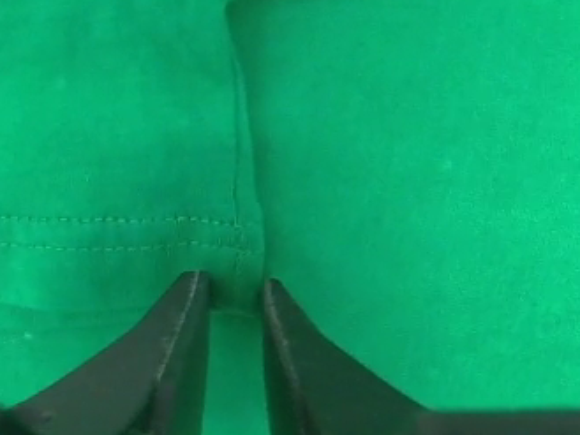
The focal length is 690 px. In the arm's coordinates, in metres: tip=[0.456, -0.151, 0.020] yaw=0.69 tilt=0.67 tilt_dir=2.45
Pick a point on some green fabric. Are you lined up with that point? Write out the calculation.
Green fabric: pixel (499, 110)
Going straight down, the gripper lands at: (230, 292)
Error right in the image: about 0.052 m
Error up in the image: about 0.040 m
Image right, in the arm's axes = (cos(yaw), sin(yaw)) = (cos(0.69), sin(0.69)) = (0.771, 0.637)
Image up, in the arm's axes = (-sin(yaw), cos(yaw)) = (-0.637, 0.771)
Move = error right * image right + error up * image up = 0.052 * (0.771, 0.637) + 0.040 * (-0.637, 0.771) = (0.015, 0.064) m
New position = tip + move = (0.456, -0.151) + (0.015, 0.064) = (0.471, -0.087) m
Length of the move = sqrt(0.015^2 + 0.064^2) = 0.066 m
Lined up (within 0.02 m)? 0.066 >= 0.02, so no
